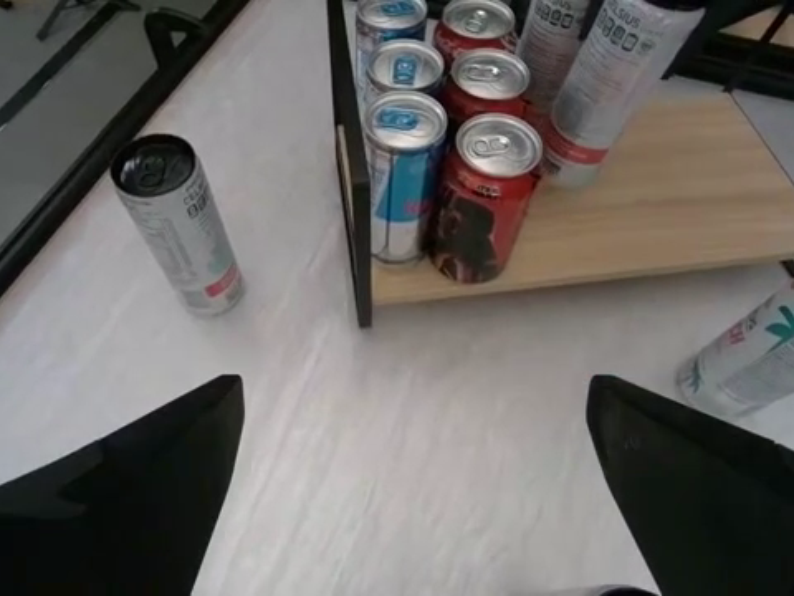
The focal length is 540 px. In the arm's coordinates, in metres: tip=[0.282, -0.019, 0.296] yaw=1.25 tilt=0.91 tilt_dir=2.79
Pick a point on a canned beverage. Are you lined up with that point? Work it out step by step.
Canned beverage: at (495, 156)
Going straight down, the gripper lands at: (365, 564)
Error right in the picture ≈ 0.076 m
Error up in the picture ≈ 0.209 m
Picture right, in the arm's axes = (cos(yaw), sin(yaw)) = (cos(1.25), sin(1.25)) = (0.315, 0.949)
Picture up, in the arm's axes = (-sin(yaw), cos(yaw)) = (-0.949, 0.315)
Move = error right × picture right + error up × picture up = 0.076 × (0.315, 0.949) + 0.209 × (-0.949, 0.315) = (-0.174, 0.138) m
New position = tip + move = (0.282, -0.019) + (-0.174, 0.138) = (0.108, 0.119) m
Length of the move = √((-0.174)² + 0.138²) = 0.222 m
Lined up (within 0.02 m)? 0.222 ≥ 0.02, so no
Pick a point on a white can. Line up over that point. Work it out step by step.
White can: at (639, 33)
Going straight down, the gripper lands at: (365, 564)
Error right in the picture ≈ 0.160 m
Error up in the picture ≈ 0.264 m
Picture right, in the arm's axes = (cos(yaw), sin(yaw)) = (cos(1.25), sin(1.25)) = (0.315, 0.949)
Picture up, in the arm's axes = (-sin(yaw), cos(yaw)) = (-0.949, 0.315)
Move = error right × picture right + error up × picture up = 0.160 × (0.315, 0.949) + 0.264 × (-0.949, 0.315) = (-0.200, 0.235) m
New position = tip + move = (0.282, -0.019) + (-0.200, 0.235) = (0.082, 0.216) m
Length of the move = √((-0.200)² + 0.235²) = 0.309 m
Lined up to begin with (within 0.02 m)? 0.309 ≥ 0.02, so no
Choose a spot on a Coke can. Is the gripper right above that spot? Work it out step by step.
Coke can: at (459, 33)
Going straight down, the gripper lands at: (365, 564)
Error right in the picture ≈ 0.065 m
Error up in the picture ≈ 0.331 m
Picture right, in the arm's axes = (cos(yaw), sin(yaw)) = (cos(1.25), sin(1.25)) = (0.315, 0.949)
Picture up, in the arm's axes = (-sin(yaw), cos(yaw)) = (-0.949, 0.315)
Move = error right × picture right + error up × picture up = 0.065 × (0.315, 0.949) + 0.331 × (-0.949, 0.315) = (-0.294, 0.166) m
New position = tip + move = (0.282, -0.019) + (-0.294, 0.166) = (-0.012, 0.147) m
Length of the move = √((-0.294)² + 0.166²) = 0.338 m
Lined up (within 0.02 m)? 0.338 ≥ 0.02, so no
